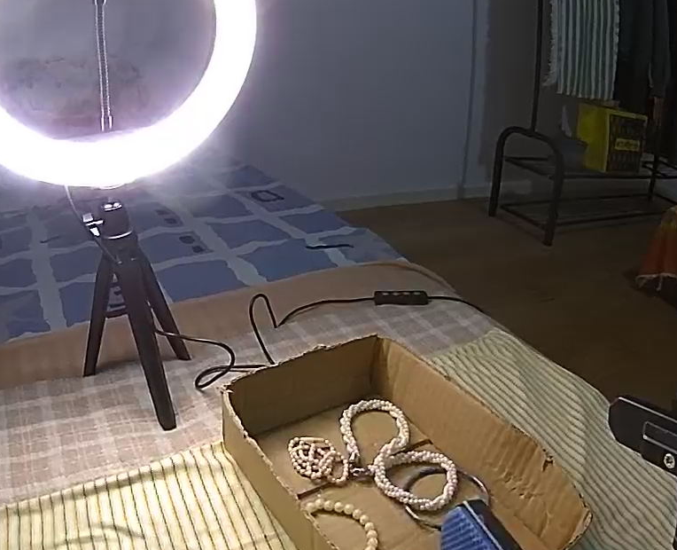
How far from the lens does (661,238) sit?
1.564m

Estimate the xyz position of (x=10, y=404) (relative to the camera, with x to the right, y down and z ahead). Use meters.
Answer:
(-0.320, 0.124, 0.456)

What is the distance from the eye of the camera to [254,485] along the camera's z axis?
38.8 centimetres

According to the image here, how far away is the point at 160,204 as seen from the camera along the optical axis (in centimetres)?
109.8

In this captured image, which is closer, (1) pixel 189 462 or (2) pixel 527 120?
(1) pixel 189 462

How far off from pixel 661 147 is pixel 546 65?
0.900 m

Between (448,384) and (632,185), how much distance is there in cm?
292.1

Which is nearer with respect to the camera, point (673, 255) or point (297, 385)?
point (297, 385)

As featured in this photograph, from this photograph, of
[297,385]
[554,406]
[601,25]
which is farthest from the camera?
[601,25]

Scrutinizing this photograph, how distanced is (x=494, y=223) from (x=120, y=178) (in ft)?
6.061

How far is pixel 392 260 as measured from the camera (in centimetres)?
84.9

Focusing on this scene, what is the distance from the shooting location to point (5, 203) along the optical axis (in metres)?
1.010

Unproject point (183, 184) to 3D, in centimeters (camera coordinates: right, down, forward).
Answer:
(-35.6, -22.0, 124.3)

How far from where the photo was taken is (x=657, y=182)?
2.914m

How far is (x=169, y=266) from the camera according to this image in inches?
31.98

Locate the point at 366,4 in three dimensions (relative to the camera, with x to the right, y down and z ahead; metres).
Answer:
(0.147, -0.980, 1.828)

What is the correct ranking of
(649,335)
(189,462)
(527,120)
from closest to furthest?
(189,462), (649,335), (527,120)

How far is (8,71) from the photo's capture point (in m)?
0.331

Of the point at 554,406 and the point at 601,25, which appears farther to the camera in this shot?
the point at 601,25

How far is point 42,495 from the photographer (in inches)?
14.06

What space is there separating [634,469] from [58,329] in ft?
2.203

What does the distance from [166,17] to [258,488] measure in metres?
0.374

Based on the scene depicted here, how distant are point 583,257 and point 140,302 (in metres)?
1.786
